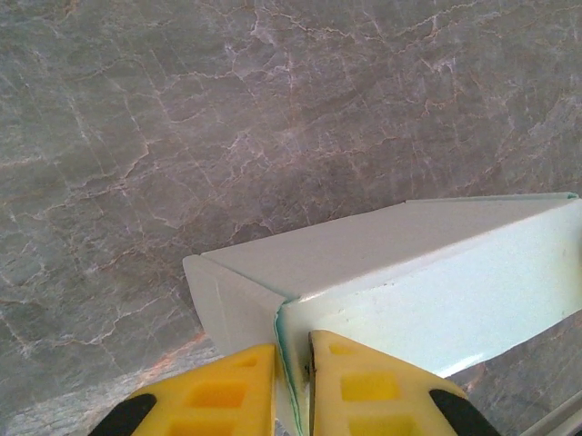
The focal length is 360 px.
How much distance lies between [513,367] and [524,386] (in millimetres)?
31

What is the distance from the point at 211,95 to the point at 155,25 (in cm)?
3.8

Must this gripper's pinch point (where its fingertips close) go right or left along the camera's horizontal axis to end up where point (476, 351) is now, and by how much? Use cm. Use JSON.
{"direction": "right", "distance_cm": 6.5}

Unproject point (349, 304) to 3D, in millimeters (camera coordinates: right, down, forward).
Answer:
(17, 24, 98)

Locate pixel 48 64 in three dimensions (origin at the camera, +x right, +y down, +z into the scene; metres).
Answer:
(-0.097, -0.063, 0.144)

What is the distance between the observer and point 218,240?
0.603 ft

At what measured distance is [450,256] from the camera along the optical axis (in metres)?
0.116

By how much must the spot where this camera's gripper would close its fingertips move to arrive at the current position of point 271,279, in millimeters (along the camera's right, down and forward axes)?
(-6, -16, 18)

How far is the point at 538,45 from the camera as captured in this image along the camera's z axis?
1.006 ft

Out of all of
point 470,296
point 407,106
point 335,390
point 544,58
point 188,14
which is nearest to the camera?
point 335,390

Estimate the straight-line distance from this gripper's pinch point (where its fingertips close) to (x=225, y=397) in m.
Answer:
0.027

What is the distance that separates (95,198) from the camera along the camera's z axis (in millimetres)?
156

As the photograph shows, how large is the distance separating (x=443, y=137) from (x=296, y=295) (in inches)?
8.41

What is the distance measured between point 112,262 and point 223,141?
78 mm

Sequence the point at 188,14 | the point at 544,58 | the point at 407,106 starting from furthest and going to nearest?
the point at 544,58
the point at 407,106
the point at 188,14

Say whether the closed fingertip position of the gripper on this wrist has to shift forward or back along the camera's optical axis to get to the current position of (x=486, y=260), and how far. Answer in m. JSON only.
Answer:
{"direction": "forward", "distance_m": 0.031}

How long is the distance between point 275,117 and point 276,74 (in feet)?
0.075

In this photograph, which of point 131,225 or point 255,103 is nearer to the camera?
point 131,225

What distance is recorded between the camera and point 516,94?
29.6 centimetres

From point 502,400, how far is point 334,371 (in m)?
0.337

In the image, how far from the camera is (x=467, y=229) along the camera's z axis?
0.445 ft

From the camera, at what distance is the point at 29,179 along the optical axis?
0.472ft

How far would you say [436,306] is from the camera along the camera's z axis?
0.114 m

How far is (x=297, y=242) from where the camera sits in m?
0.164

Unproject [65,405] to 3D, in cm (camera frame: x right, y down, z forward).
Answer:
(-9.7, 8.2, 15.6)

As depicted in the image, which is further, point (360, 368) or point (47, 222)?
point (47, 222)

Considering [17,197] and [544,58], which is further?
[544,58]
